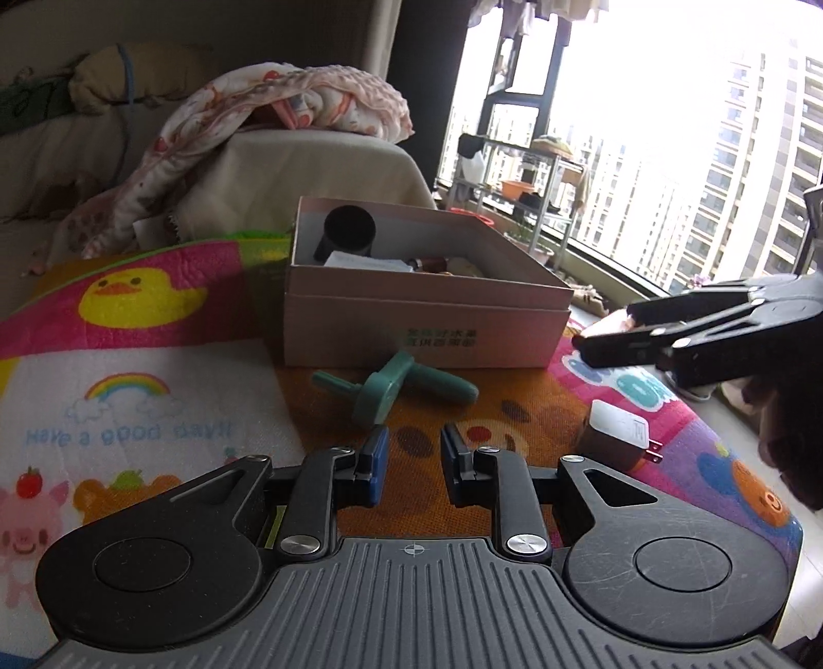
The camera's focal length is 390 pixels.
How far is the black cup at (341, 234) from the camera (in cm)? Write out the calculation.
Actual size ≈ 4.5 cm
Edge pixels: (324, 230), (372, 243)
Apparent size = √((372 - 324)² + (243 - 230)²) = 50 px
Depth = focal length × actual size / apparent size = 390 × 4.5 / 50 = 35.1 cm
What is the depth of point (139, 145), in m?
0.706
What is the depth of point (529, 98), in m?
2.346
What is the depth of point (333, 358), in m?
0.236
